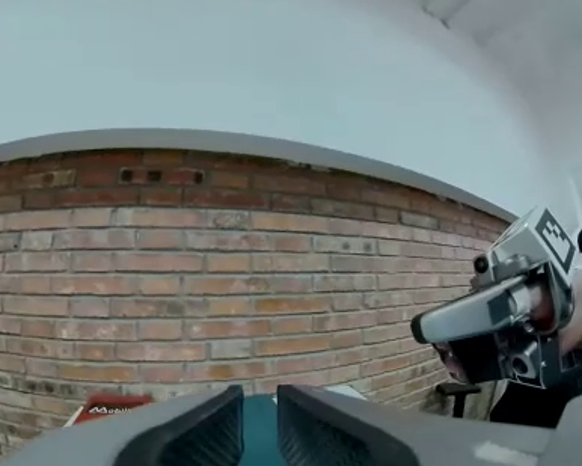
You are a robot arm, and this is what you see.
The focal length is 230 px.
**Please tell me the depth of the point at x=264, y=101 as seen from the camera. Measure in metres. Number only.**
0.546

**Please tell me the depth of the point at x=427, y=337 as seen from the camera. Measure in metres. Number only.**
0.158

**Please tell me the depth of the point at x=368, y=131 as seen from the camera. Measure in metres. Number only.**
0.655

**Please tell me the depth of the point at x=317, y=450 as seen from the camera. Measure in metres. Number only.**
0.061

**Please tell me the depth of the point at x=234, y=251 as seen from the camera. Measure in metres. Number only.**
0.593

